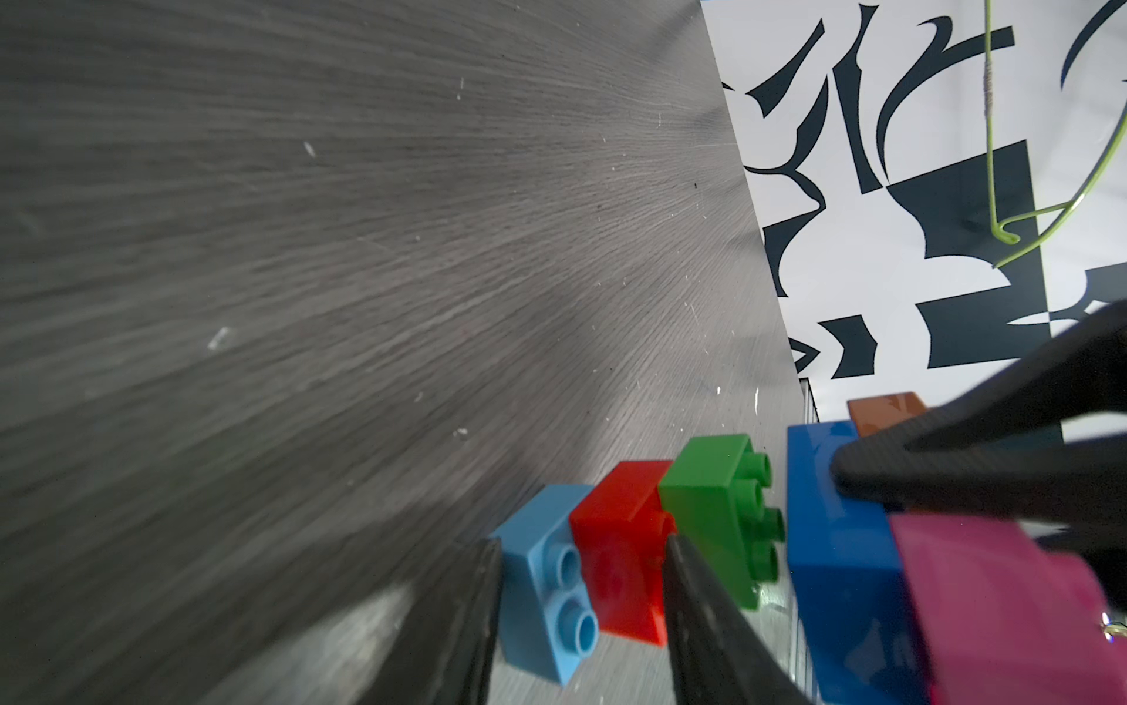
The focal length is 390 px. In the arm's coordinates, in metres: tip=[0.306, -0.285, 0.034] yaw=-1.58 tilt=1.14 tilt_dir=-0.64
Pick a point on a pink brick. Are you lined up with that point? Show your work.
Pink brick: at (1000, 598)
Going straight down, the gripper lands at: (569, 565)
Error right in the image ~ 0.002 m
Error up in the image ~ 0.001 m
Image right, in the arm's axes = (cos(yaw), sin(yaw)) = (cos(-1.58), sin(-1.58)) = (-0.009, -1.000)
Image up, in the arm's axes = (-sin(yaw), cos(yaw)) = (1.000, -0.009)
Move = error right * image right + error up * image up = 0.002 * (-0.009, -1.000) + 0.001 * (1.000, -0.009) = (0.001, -0.002) m
New position = tip + move = (0.306, -0.285) + (0.001, -0.002) = (0.307, -0.287) m
Length of the move = sqrt(0.001**2 + (-0.002)**2) = 0.002 m
Lined up (within 0.02 m)? 0.002 < 0.02, so yes
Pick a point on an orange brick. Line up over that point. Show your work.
Orange brick: at (884, 410)
Going straight down, the gripper lands at: (569, 565)
Error right in the image ~ 0.056 m
Error up in the image ~ 0.036 m
Image right, in the arm's axes = (cos(yaw), sin(yaw)) = (cos(-1.58), sin(-1.58)) = (-0.009, -1.000)
Image up, in the arm's axes = (-sin(yaw), cos(yaw)) = (1.000, -0.009)
Move = error right * image right + error up * image up = 0.056 * (-0.009, -1.000) + 0.036 * (1.000, -0.009) = (0.035, -0.056) m
New position = tip + move = (0.306, -0.285) + (0.035, -0.056) = (0.341, -0.341) m
Length of the move = sqrt(0.035**2 + (-0.056)**2) = 0.066 m
Lined up before moving (within 0.02 m)? 0.066 >= 0.02, so no
